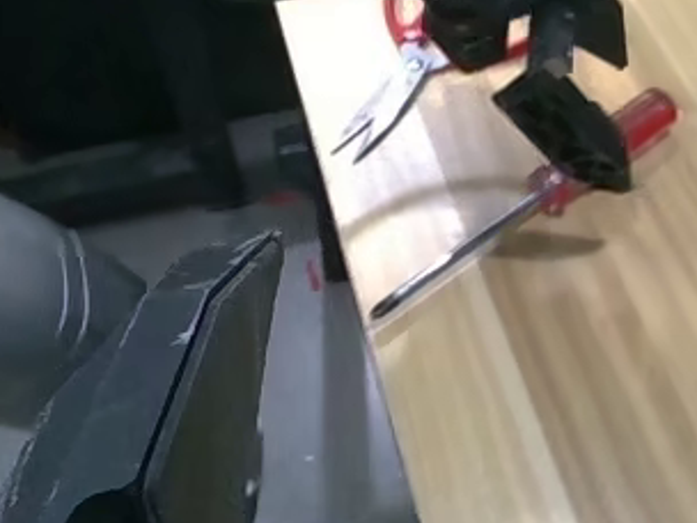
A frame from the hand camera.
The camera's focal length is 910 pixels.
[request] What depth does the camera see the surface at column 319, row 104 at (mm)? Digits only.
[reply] 443
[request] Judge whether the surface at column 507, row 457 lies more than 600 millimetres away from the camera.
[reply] No
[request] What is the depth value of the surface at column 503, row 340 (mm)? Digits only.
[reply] 367
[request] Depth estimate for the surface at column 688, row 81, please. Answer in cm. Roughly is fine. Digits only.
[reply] 44
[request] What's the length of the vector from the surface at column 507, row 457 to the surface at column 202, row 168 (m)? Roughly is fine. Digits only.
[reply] 0.81
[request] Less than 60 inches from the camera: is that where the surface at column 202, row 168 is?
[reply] Yes
